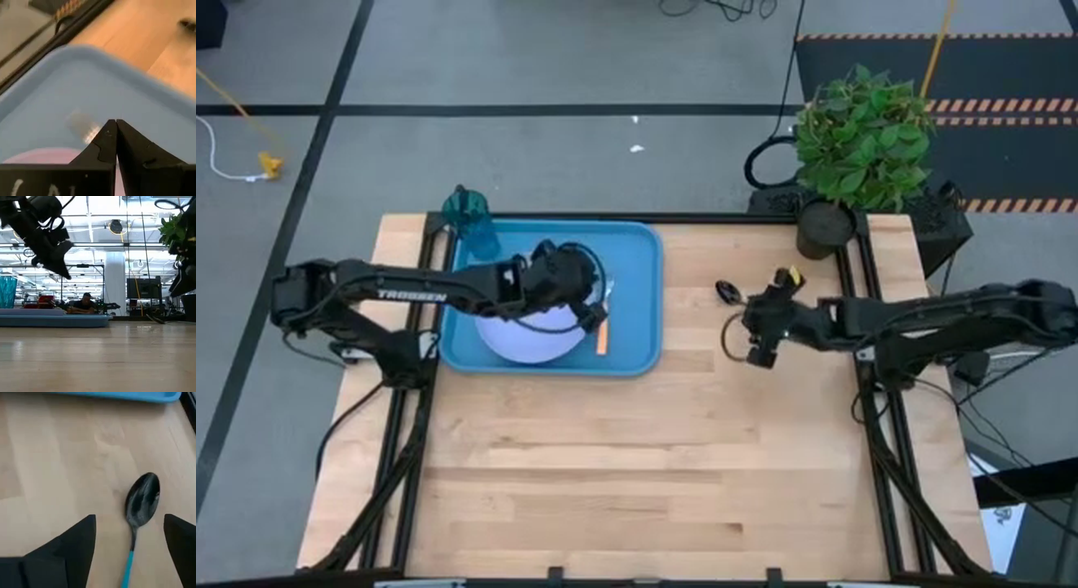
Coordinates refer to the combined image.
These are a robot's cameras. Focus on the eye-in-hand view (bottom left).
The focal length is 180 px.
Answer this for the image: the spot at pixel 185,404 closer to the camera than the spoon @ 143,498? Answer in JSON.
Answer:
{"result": false}
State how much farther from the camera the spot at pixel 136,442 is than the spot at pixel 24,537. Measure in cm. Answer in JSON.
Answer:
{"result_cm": 8.2}
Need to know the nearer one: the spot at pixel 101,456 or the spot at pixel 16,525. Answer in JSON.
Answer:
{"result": "spot at pixel 16,525"}
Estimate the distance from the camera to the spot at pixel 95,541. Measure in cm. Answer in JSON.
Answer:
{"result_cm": 17.2}
